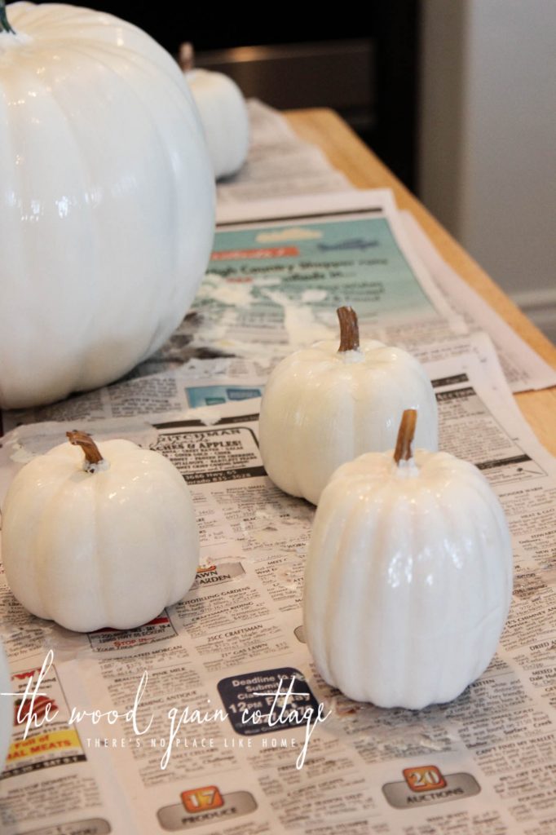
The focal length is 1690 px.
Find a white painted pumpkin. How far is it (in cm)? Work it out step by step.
Pixel: (407, 577)
Opposite edges: (391, 704), (414, 414)
Apparent span = √((414 − 391)² + (704 − 414)²) = 291 px
Actual span ≈ 11.0 cm
Distance from the camera = focal length × actual span / apparent span = 1690 × 11.0 / 291 = 63.9 cm
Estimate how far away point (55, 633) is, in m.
0.71
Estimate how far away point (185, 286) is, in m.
0.90
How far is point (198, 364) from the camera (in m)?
0.94
